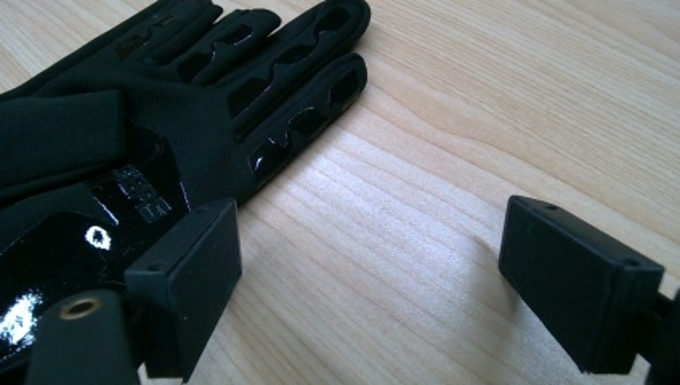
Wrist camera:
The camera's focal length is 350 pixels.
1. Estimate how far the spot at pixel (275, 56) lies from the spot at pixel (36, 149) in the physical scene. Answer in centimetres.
Approximately 8.1 centimetres.
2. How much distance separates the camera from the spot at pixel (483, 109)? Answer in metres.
0.134 metres.
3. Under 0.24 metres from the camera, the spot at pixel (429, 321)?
yes
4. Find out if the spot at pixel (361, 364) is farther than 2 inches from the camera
yes
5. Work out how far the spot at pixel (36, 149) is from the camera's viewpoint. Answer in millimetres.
Looks like 101 millimetres.
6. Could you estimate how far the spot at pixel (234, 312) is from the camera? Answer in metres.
The camera is 0.098 metres from the spot at pixel (234, 312).
